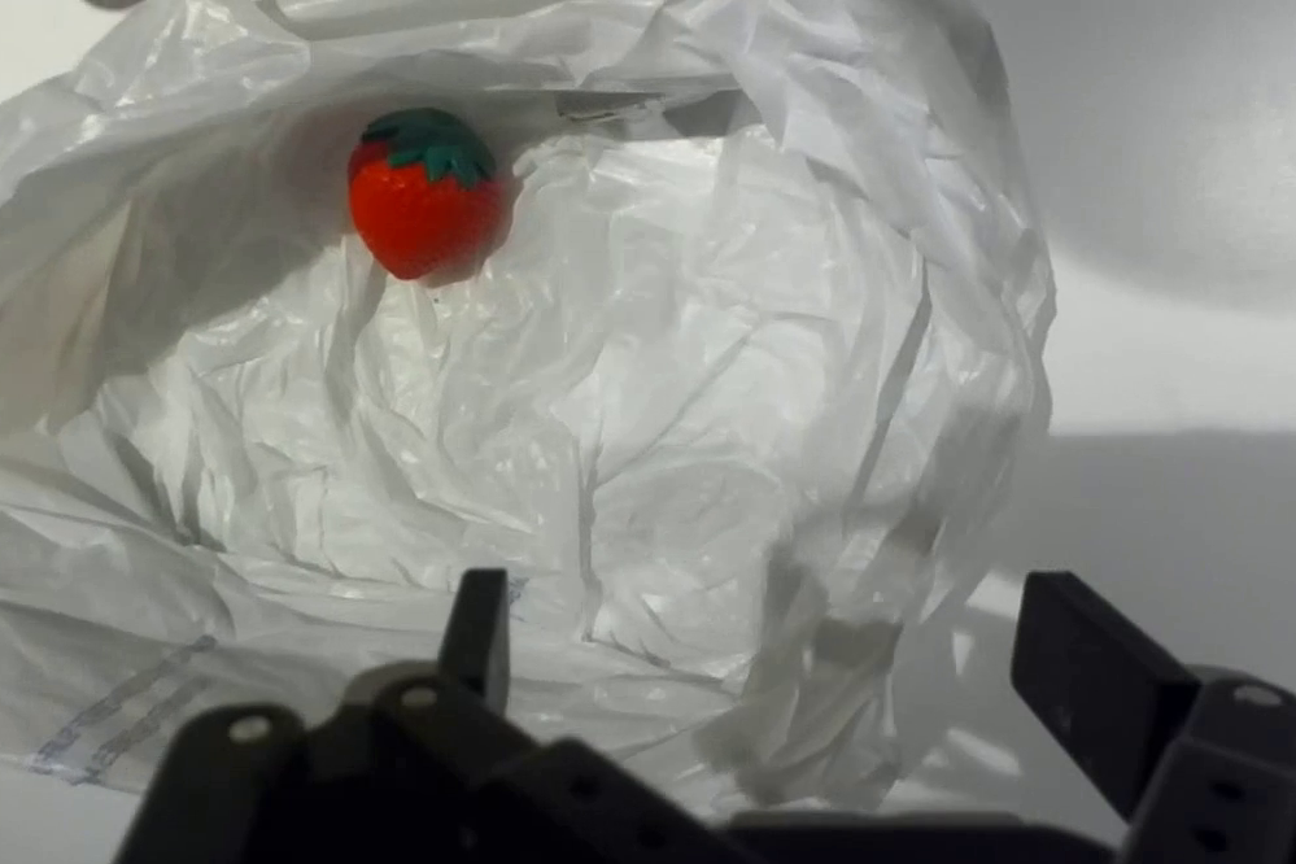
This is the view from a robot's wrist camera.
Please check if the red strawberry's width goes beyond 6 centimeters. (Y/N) N
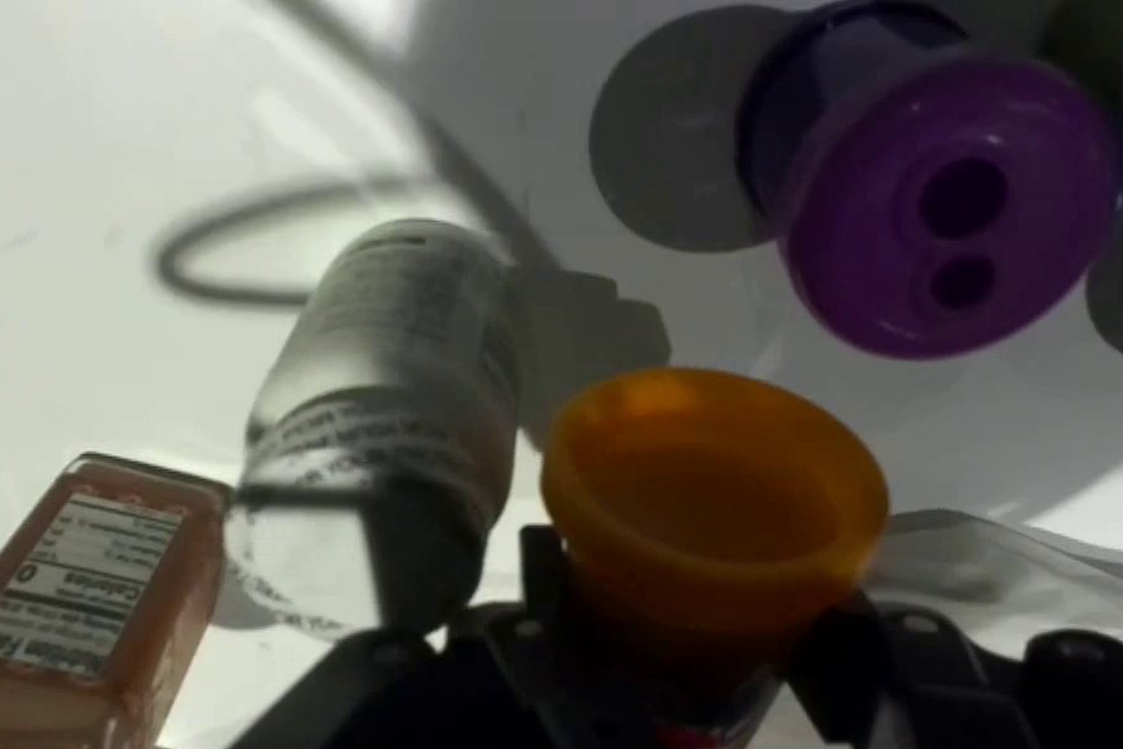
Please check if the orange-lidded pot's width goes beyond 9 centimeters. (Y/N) N
